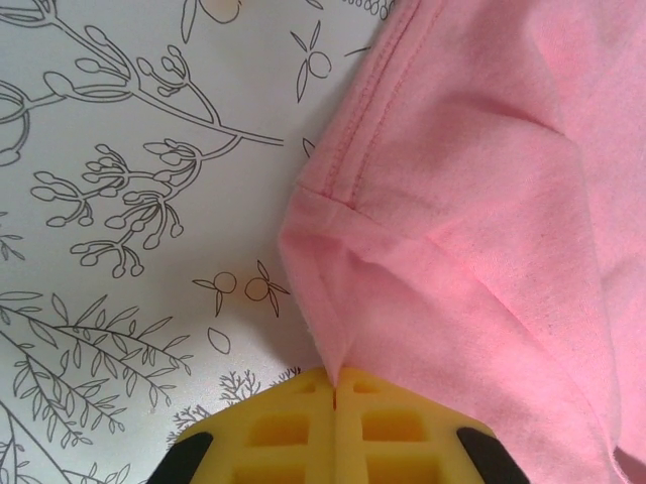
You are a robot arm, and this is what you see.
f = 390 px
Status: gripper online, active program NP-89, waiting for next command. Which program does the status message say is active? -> The active program is NP-89.
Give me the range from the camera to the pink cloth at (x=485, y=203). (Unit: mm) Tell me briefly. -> Close to 123 mm.
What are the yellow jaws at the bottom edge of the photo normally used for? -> Gripping and picking up objects
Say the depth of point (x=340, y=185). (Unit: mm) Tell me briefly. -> Its depth is about 109 mm.
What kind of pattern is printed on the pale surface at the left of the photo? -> It has dark line drawings of branches, leaves and berries.
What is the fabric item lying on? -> A white surface with printed plant drawings
